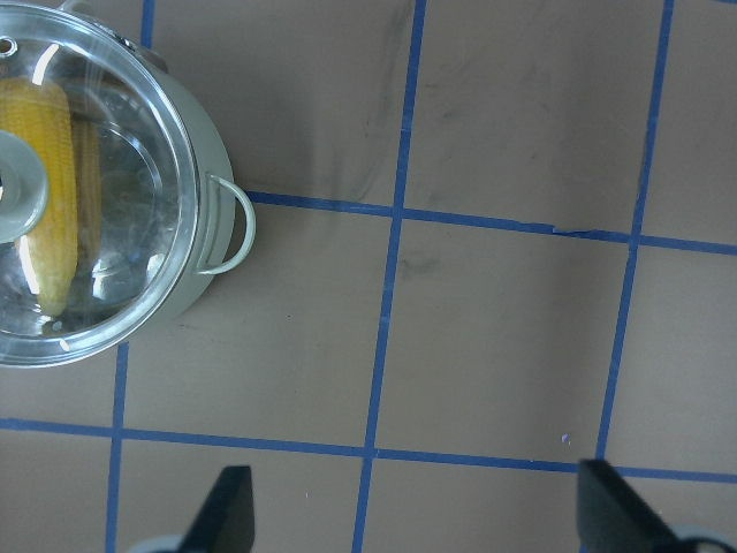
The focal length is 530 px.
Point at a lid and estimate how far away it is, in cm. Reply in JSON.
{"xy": [98, 172], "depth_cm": 42.3}
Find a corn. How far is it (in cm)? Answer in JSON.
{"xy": [35, 112], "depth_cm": 38.7}
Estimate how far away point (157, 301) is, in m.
0.381
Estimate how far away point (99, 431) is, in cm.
50.9
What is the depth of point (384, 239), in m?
0.506
